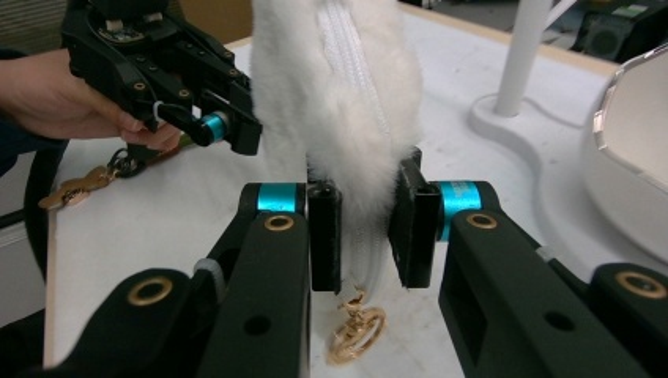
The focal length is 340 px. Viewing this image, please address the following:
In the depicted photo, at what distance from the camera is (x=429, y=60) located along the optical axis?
41.3 centimetres

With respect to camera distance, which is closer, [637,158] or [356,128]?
[356,128]

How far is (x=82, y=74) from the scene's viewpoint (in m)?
0.202

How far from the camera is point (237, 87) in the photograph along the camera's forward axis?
0.216 m

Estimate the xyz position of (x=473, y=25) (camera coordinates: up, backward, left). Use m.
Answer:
(0.227, -0.475, -0.195)

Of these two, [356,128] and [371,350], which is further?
[371,350]

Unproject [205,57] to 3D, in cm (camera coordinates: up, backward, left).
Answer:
(8.7, -22.7, 8.5)

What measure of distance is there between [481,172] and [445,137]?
0.167 feet

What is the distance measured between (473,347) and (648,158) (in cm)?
18.1

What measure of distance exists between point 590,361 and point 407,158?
70 mm

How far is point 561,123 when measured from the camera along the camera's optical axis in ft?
0.903

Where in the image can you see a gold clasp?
(356, 331)

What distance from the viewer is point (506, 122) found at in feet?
0.932

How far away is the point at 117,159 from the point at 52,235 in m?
0.086

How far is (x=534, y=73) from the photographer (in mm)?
362

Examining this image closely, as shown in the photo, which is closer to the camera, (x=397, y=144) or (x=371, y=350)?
(x=397, y=144)

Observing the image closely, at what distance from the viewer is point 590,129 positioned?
0.179 m

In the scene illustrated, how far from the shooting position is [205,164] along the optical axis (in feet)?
1.022
